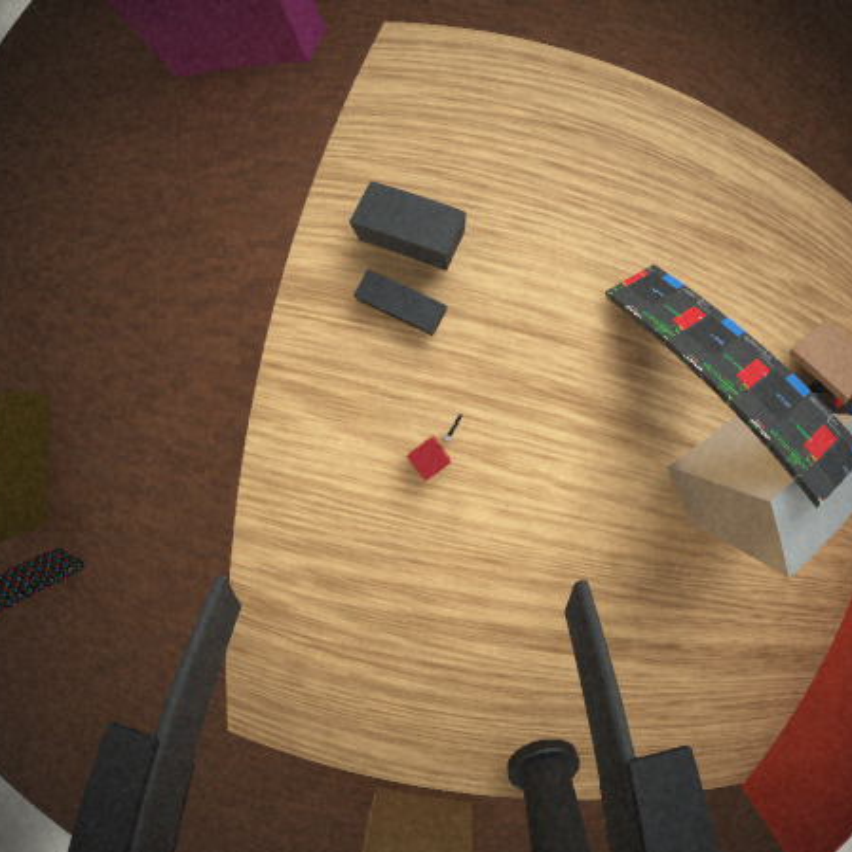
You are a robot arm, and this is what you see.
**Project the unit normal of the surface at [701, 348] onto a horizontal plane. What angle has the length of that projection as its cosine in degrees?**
48°

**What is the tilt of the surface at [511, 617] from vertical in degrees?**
90°

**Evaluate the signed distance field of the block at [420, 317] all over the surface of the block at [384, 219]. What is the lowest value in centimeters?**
2.8 cm

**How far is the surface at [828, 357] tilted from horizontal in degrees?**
45°

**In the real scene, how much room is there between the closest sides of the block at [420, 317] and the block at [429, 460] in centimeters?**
8.7 cm

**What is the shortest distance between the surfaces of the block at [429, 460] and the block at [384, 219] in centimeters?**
14.9 cm

